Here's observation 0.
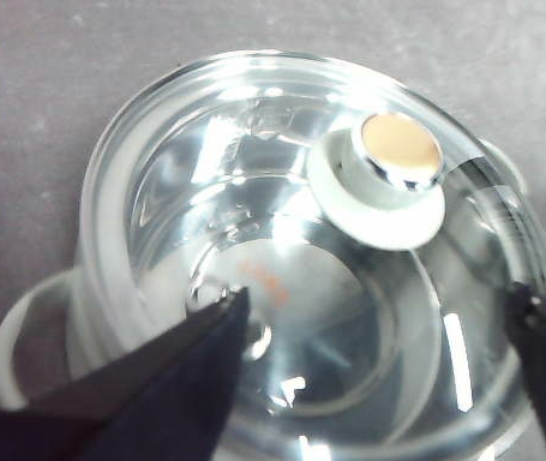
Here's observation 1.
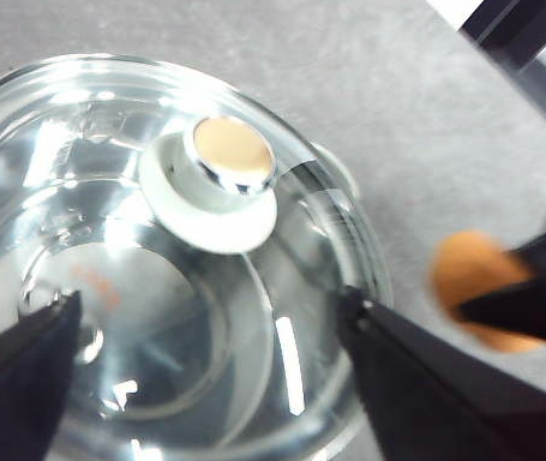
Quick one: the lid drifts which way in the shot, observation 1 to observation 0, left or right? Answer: right
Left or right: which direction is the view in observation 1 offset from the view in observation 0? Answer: right
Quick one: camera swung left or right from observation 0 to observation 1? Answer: right
